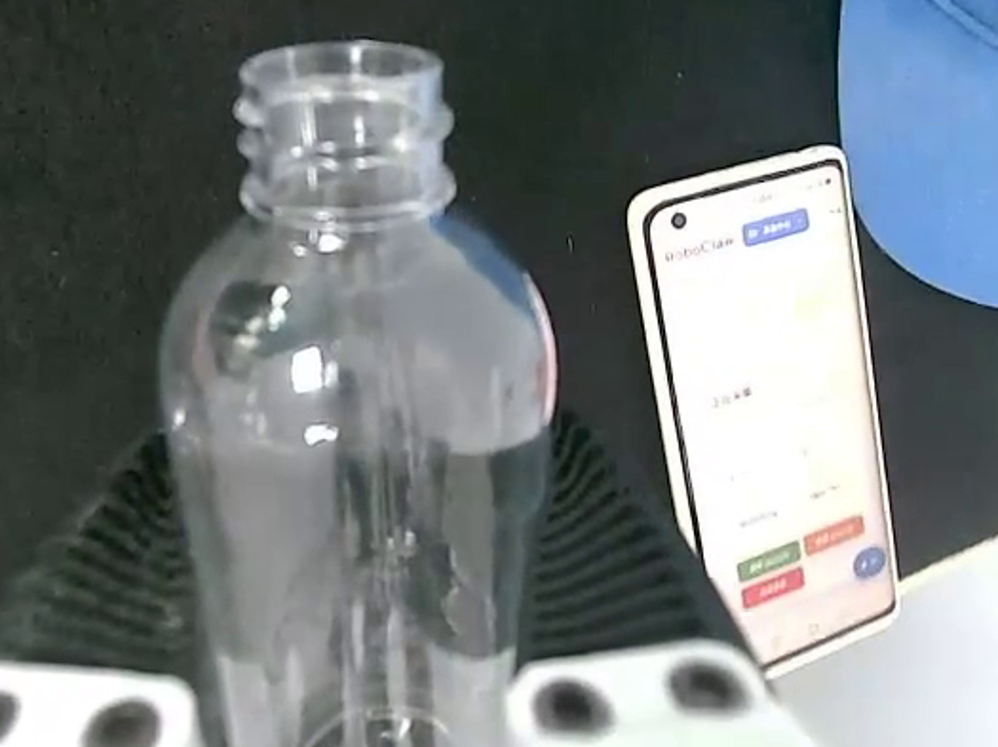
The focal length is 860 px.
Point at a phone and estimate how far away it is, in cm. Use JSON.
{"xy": [744, 251], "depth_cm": 25.5}
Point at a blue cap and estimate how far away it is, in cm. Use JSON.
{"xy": [938, 19], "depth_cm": 26.2}
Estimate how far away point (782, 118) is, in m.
0.255
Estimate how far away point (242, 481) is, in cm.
9.7
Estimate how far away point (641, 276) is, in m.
0.247
